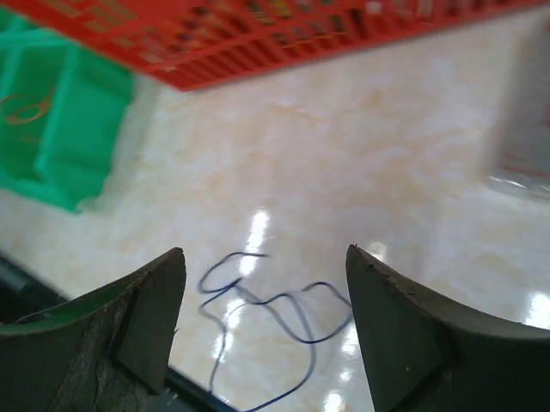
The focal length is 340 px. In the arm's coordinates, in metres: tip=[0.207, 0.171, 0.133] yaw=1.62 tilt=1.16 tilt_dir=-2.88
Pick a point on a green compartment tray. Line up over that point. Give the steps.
Green compartment tray: at (56, 154)
Where the gripper would land: (340, 269)
Gap right in the picture ~ -0.264 m
Gap up in the picture ~ 0.115 m
Picture right, in the arm's axes = (cos(yaw), sin(yaw)) = (cos(1.62), sin(1.62)) = (-0.049, 0.999)
Picture up, in the arm's axes = (-sin(yaw), cos(yaw)) = (-0.999, -0.049)
Move = gap right * picture right + gap up * picture up = -0.264 * (-0.049, 0.999) + 0.115 * (-0.999, -0.049) = (-0.102, -0.269) m
New position = tip + move = (0.207, 0.171) + (-0.102, -0.269) = (0.105, -0.098) m
Length of the move = sqrt((-0.102)**2 + (-0.269)**2) = 0.288 m
Lined up before the move (within 0.02 m)? 0.288 >= 0.02, so no
